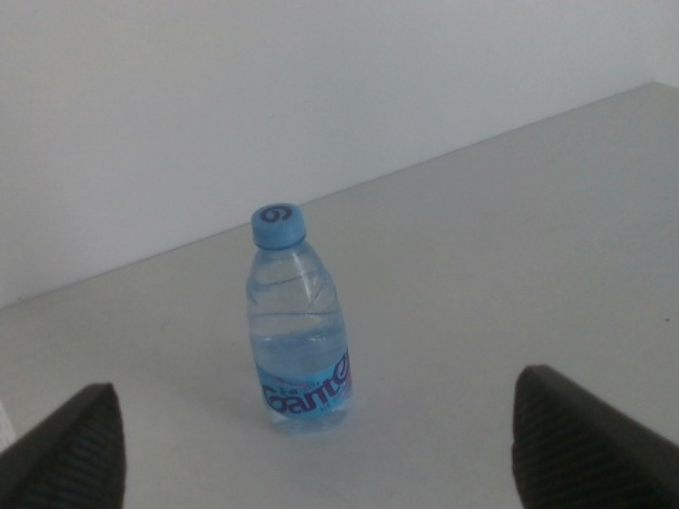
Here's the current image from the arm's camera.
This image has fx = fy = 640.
Q: Along the approach vector, what's the offset from the TCP to the bottle located at <299, 341>?
A: 26.5 centimetres or so.
Q: How far left/right must the TCP travel to sit in line with the bottle located at <299, 341>?
A: Roughly 0.7 centimetres to the left for the bottle located at <299, 341>.
